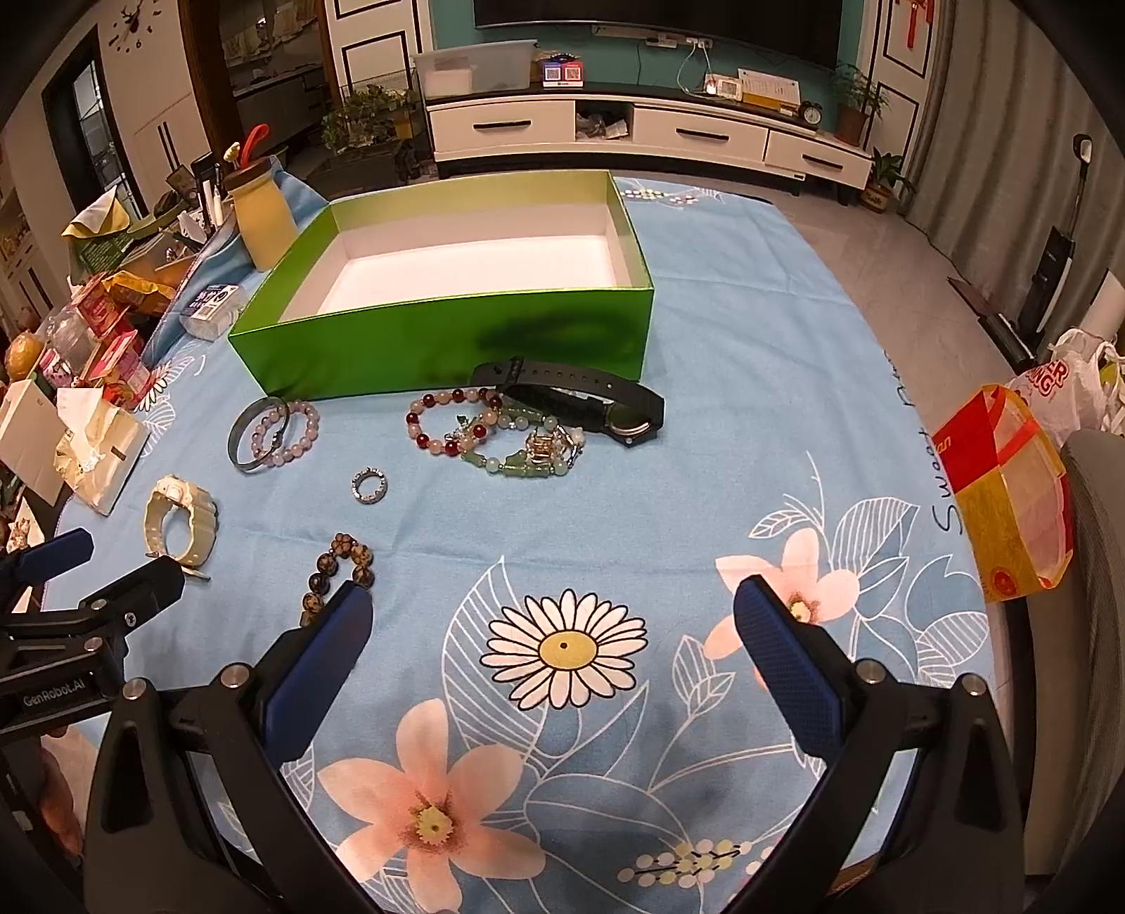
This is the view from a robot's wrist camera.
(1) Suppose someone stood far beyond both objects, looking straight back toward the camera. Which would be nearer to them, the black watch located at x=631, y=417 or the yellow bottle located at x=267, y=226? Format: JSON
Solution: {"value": "the yellow bottle"}
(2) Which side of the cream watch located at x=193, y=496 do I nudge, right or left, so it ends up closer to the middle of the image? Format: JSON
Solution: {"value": "left"}
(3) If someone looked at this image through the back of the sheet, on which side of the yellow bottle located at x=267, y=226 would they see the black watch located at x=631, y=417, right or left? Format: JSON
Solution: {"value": "left"}
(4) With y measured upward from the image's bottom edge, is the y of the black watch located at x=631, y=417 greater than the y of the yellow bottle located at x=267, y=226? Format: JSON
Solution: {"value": "no"}
